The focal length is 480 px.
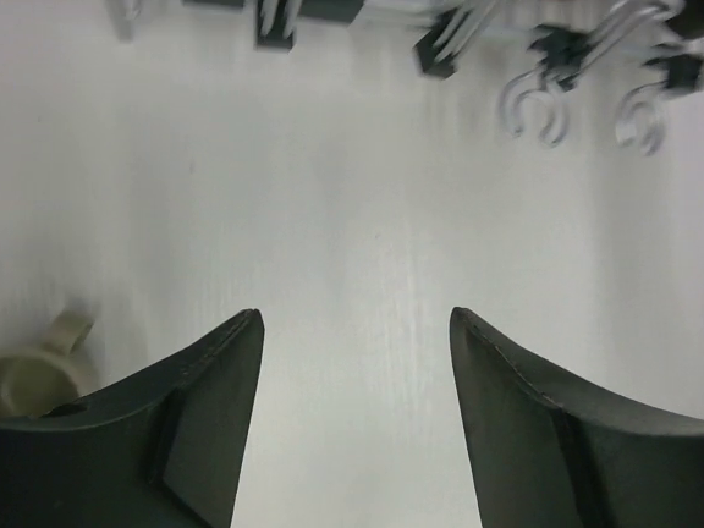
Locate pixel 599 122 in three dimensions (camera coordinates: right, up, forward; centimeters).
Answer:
(19.5, 11.1, 37.2)

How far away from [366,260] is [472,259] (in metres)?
0.081

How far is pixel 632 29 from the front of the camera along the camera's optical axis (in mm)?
255

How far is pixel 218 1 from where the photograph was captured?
22.3 centimetres

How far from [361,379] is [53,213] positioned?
0.714 ft

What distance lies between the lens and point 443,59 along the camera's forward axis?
0.262 meters

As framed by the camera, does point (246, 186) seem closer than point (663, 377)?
Yes

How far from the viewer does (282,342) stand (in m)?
0.314

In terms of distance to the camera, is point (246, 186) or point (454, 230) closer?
point (246, 186)

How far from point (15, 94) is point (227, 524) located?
271 millimetres

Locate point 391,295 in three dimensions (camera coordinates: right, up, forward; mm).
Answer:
(28, -22, 333)

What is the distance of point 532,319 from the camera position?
366 mm

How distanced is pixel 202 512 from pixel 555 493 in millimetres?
66

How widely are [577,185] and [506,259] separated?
0.279 feet

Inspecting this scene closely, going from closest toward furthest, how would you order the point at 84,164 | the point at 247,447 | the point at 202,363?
the point at 202,363 → the point at 84,164 → the point at 247,447

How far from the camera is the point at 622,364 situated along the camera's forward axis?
39.3 centimetres

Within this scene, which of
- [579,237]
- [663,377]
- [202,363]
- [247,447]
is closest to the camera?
[202,363]

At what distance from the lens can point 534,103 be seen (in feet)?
0.960

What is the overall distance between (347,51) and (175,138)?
126 mm

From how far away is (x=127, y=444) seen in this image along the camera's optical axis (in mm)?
65

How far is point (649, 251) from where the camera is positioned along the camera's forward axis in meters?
0.393

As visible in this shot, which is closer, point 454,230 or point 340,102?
point 340,102

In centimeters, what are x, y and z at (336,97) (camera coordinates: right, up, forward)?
(-1.0, 11.0, 31.4)
